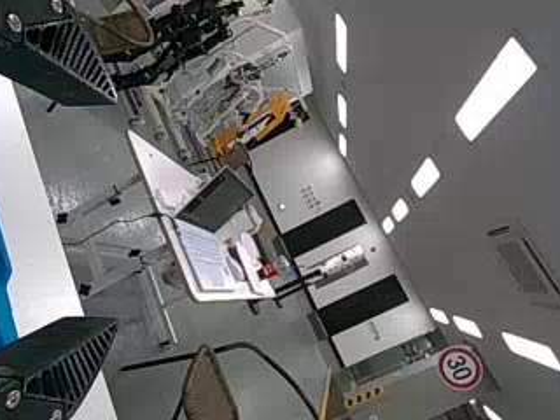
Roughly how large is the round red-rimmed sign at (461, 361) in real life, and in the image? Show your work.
True size ≈ 47.4 cm
Edges: (461, 345), (461, 389)
Size in pixels = 389 - 345 = 44 px
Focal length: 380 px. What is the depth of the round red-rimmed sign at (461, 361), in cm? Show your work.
Distance = focal length * true size / size in pixels = 380 * 47.4 / 44 = 409.4 cm
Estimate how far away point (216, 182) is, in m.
1.191
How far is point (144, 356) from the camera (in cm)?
197.3
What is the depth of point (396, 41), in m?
4.065
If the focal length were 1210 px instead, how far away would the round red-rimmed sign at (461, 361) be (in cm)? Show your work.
Distance = focal length * true size / size in pixels = 1210 * 47.4 / 44 = 1303.5 cm
